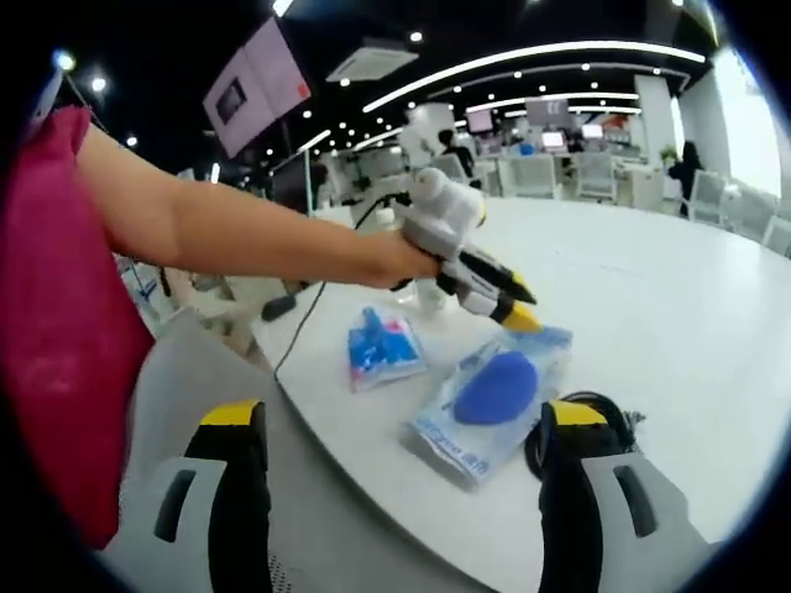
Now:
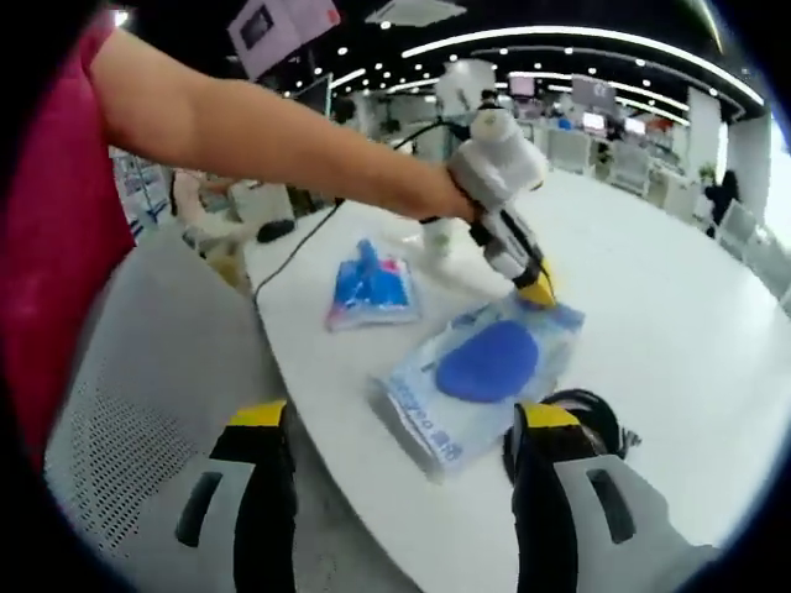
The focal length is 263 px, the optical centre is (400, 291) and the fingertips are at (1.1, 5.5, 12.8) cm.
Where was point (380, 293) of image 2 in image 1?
[391, 353]
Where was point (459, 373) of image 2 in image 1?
[473, 405]
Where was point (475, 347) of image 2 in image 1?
[482, 380]
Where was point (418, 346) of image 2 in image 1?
[435, 390]
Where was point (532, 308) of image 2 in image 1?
[524, 336]
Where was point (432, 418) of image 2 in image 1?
[459, 444]
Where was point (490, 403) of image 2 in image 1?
[503, 422]
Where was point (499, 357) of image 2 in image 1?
[504, 384]
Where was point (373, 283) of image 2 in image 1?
[386, 345]
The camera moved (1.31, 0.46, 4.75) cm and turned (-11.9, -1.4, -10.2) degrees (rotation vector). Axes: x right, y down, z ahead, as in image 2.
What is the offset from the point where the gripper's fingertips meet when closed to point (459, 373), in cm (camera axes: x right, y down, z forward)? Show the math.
Same point in image 1: (473, 405)
Lens distortion: too large to triangulate
Estimated depth ~ 22.6 cm
Right of the camera ~ 5.3 cm
Down from the camera ~ 7.4 cm
From the fingertips = (right, down, depth) - fingertips = (5.3, 7.4, 22.6) - (1.1, 5.5, 12.8) = (4.2, 1.9, 9.8) cm
Between the fingers? no
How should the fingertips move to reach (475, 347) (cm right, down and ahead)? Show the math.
Same point in image 1: (482, 380)
Lens distortion: too large to triangulate
Estimated depth ~ 24.7 cm
Right of the camera ~ 7.3 cm
Down from the camera ~ 5.5 cm
From the fingertips = (right, down, depth) - fingertips = (7.3, 5.5, 24.7) - (1.1, 5.5, 12.8) = (6.2, 0.0, 11.9) cm
Between the fingers? no
